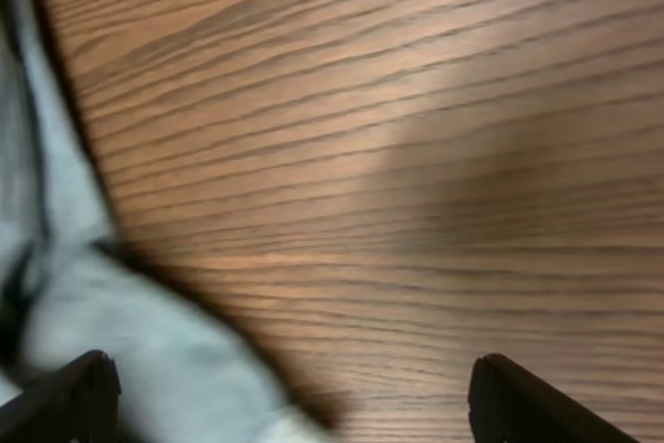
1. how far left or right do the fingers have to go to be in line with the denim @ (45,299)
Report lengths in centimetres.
left by 15.1
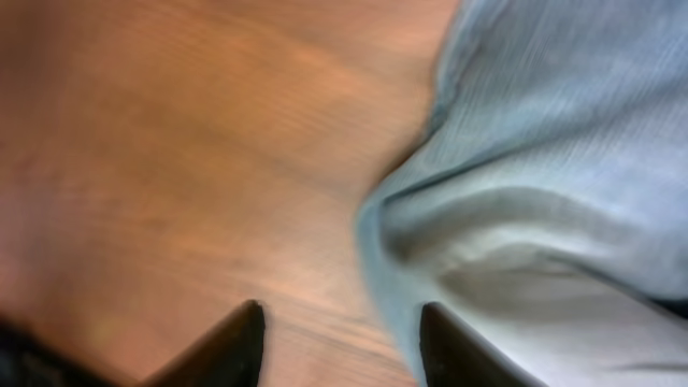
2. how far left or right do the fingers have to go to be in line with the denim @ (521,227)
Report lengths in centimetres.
right by 10.9
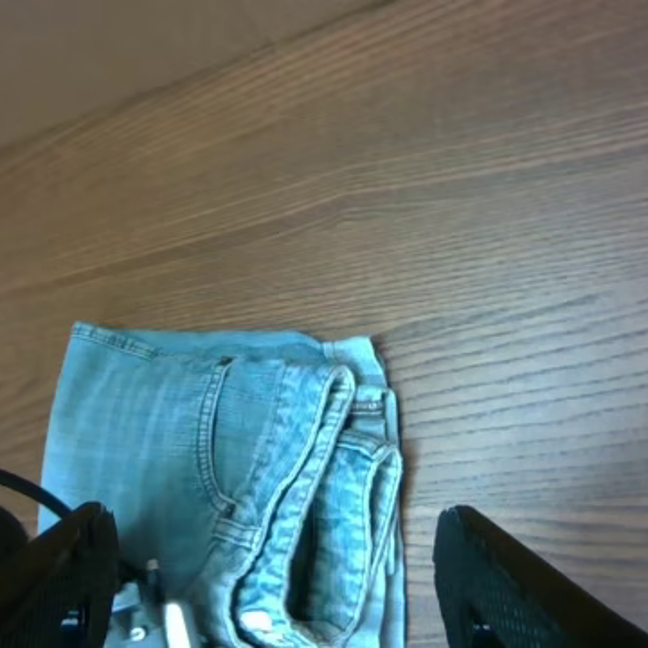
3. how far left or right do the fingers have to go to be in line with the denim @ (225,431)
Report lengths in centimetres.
left by 3.4
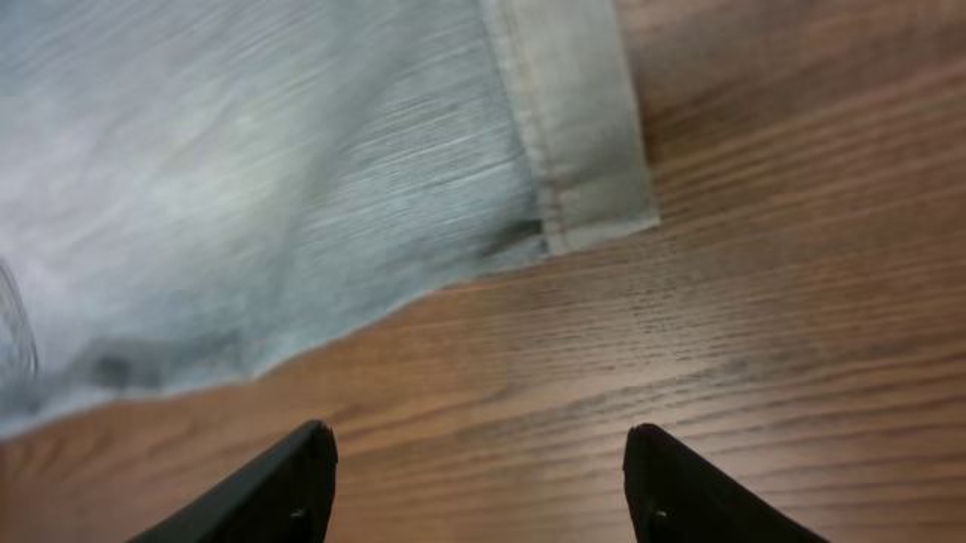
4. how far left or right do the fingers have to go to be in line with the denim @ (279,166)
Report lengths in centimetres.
left by 7.8
